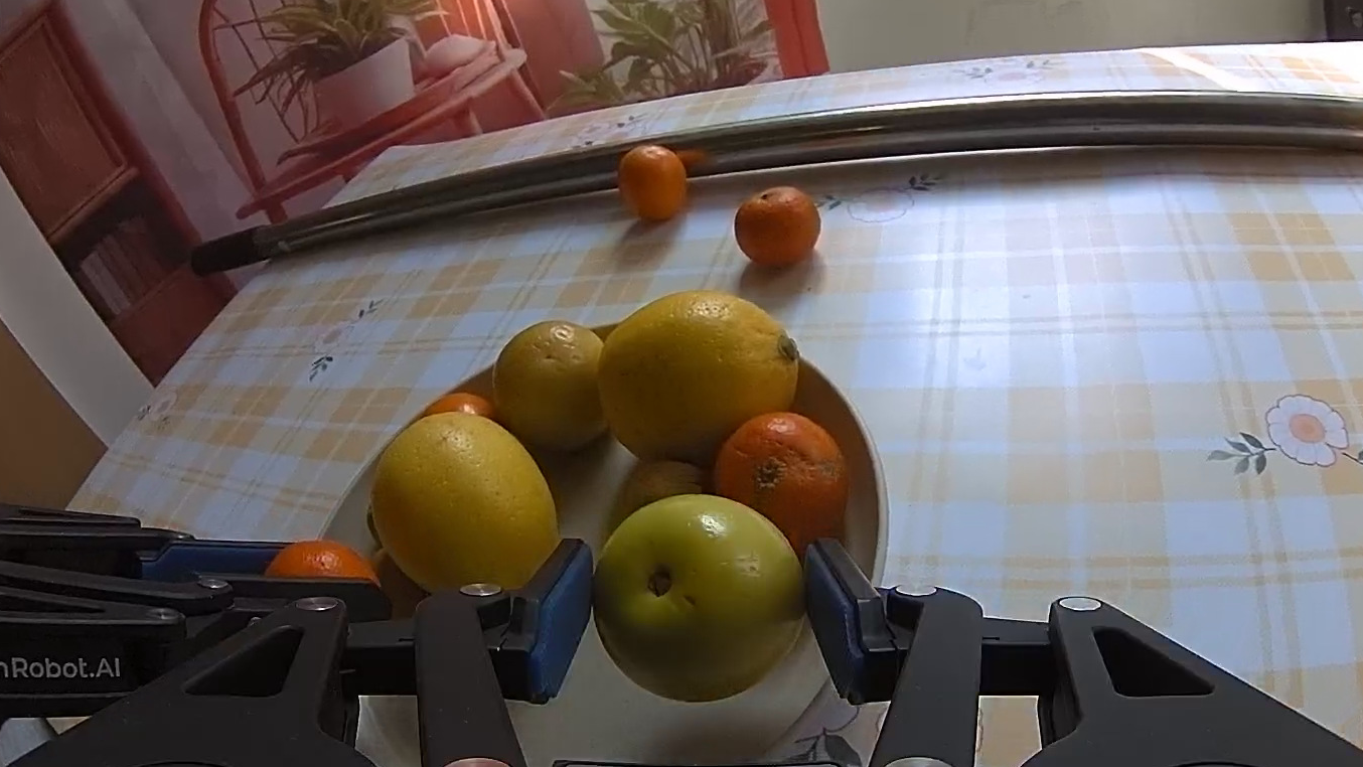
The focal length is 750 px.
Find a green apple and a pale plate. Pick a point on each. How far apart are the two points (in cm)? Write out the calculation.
Green apple: pixel (697, 583), depth ~ 13.2 cm
Pale plate: pixel (602, 719), depth ~ 19.2 cm
Gap across the image ~ 6.3 cm
Depth gap = 19.2 - 13.2 = 6.0 cm
Total distance = sqrt(gap across the image**2 + depth gap**2) = sqrt(6.3**2 + 6.0**2) = 8.7 cm
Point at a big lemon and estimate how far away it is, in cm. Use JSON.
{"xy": [462, 505], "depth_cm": 20.3}
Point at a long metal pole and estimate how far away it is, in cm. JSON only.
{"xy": [1127, 120], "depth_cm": 30.7}
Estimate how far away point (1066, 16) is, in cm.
119.4
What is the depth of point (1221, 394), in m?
0.206
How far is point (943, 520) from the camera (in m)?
0.213
